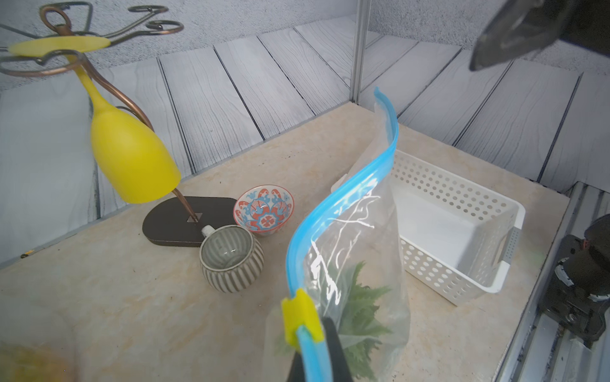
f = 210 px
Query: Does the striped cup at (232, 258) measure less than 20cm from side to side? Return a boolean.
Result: True
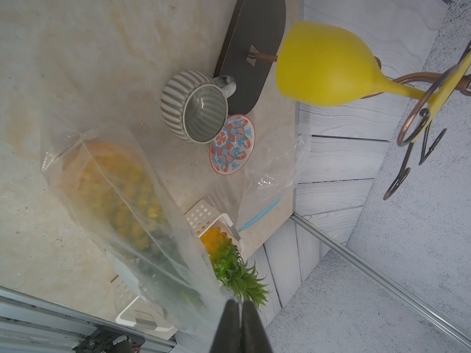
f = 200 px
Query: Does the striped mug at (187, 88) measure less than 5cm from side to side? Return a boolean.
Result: False
